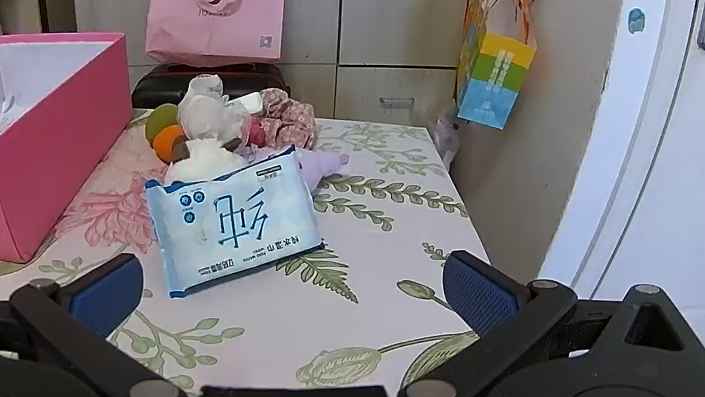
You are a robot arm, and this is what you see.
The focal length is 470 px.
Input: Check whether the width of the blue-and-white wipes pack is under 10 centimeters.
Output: yes
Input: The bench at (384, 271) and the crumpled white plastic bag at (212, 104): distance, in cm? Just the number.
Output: 20.6
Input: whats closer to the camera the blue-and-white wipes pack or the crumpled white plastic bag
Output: blue-and-white wipes pack
